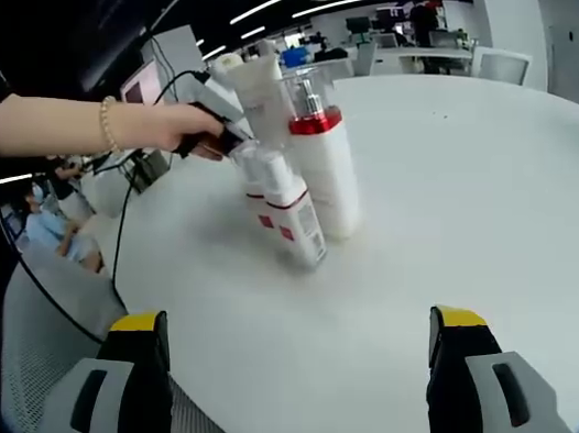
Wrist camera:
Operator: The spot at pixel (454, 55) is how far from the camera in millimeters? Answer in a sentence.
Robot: Along the camera's viewing axis, the spot at pixel (454, 55) is 1466 millimeters out.
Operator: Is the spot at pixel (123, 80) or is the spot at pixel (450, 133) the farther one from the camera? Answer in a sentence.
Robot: Comparing the spot at pixel (123, 80) with the spot at pixel (450, 133), the object at greater depth is the spot at pixel (123, 80).
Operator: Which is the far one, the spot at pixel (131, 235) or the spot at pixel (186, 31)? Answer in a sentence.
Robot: In this photo, of the spot at pixel (131, 235) and the spot at pixel (186, 31), the more distant one is the spot at pixel (186, 31).
